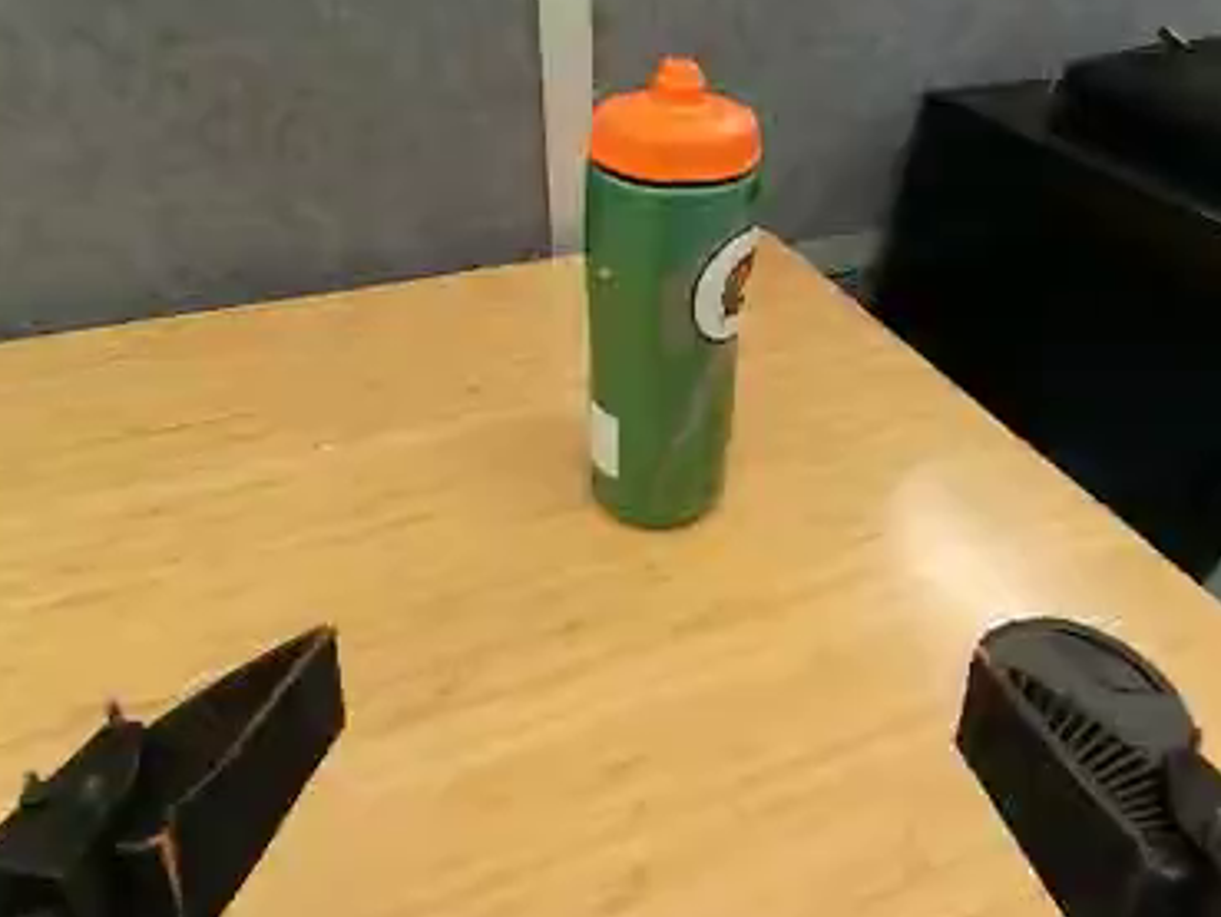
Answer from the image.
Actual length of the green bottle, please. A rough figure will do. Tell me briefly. 9 in.
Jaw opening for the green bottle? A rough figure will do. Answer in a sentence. I'd estimate 3 in.
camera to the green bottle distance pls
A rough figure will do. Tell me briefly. Close to 14 in.
